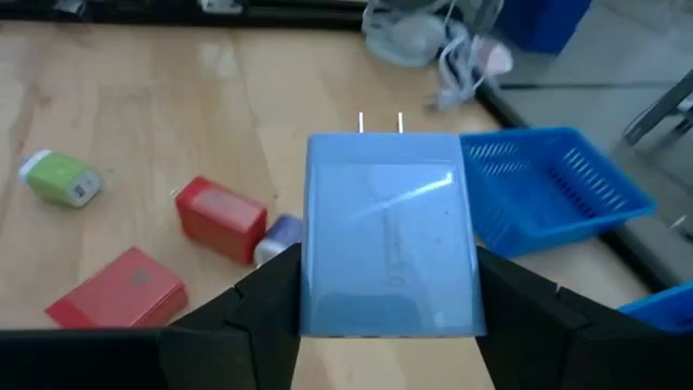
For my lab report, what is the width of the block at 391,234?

Approx. 43 mm.

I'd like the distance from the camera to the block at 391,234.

Approx. 88 mm.

